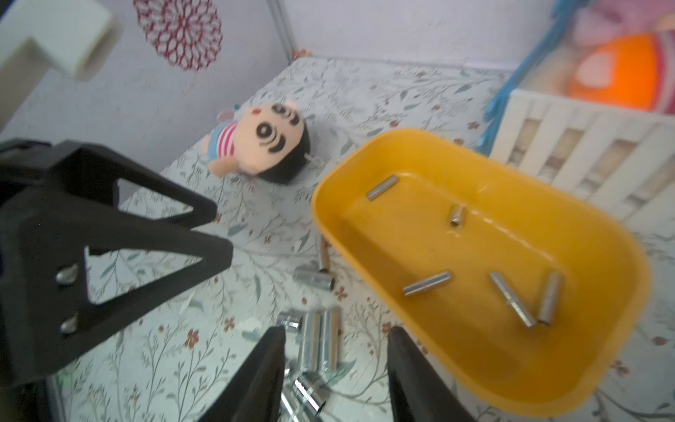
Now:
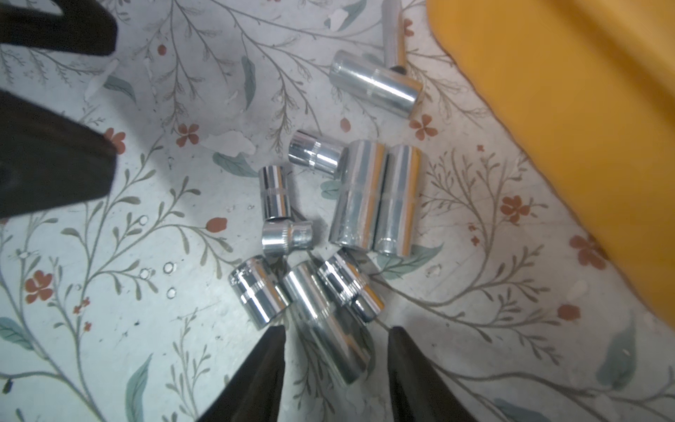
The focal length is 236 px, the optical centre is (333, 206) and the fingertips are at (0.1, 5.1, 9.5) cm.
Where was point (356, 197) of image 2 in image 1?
[306, 344]
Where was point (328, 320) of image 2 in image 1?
[300, 414]
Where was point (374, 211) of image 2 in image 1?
[316, 349]
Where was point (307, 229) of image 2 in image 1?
[288, 365]
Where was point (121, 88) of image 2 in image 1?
[196, 305]
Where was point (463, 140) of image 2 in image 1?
[359, 297]
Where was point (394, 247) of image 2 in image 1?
[326, 366]
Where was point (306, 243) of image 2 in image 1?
[288, 374]
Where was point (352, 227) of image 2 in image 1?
[306, 360]
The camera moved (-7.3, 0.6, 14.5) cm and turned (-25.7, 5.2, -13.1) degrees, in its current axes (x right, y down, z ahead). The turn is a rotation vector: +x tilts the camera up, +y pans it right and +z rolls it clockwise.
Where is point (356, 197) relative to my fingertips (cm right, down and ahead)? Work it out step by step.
Match in image 1: (306, 344)
Lens distortion: small
Corrected for the turn = (306, 344) rotated by (25.7, -5.2, 13.1) degrees = (273, 216)
Parallax in x = 273 - 356 = -83 px
Pixels from centre = 273 - 333 = -60 px
Depth = (focal length * move right - pixels from centre * move ahead) / parallax = (236 * (-7.3) - (-60) * 14.5) / (-83) = (-1722.8 - (-870)) / (-83) = -852.8 / (-83) = 10.3 cm
Right of the camera = (x - centre x) * depth / focal length = (356 - 333) * 10.3 / 236 = 1.0 cm
Down from the camera = (y - centre y) * depth / focal length = (197 - 206) * 10.3 / 236 = -0.4 cm
From the fingertips = (right, down, depth) - fingertips = (1.0, -0.4, 10.3) - (0.1, 5.1, 9.5) = (0.9, -5.5, 0.8) cm
Between the fingers? no
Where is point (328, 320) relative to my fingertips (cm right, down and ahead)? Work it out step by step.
Match in image 1: (300, 414)
Lens distortion: small
Corrected for the turn = (300, 414) rotated by (25.7, -5.2, 13.1) degrees = (261, 264)
Parallax in x = 261 - 328 = -67 px
Pixels from centre = 261 - 333 = -72 px
Depth = (focal length * move right - pixels from centre * move ahead) / parallax = (236 * (-7.3) - (-72) * 14.5) / (-67) = (-1722.8 - (-1044)) / (-67) = -678.8 / (-67) = 10.1 cm
Right of the camera ~ -0.2 cm
Down from the camera ~ 4.5 cm
From the fingertips = (right, down, depth) - fingertips = (-0.2, 4.5, 10.1) - (0.1, 5.1, 9.5) = (-0.3, -0.6, 0.6) cm
Between the fingers? maybe
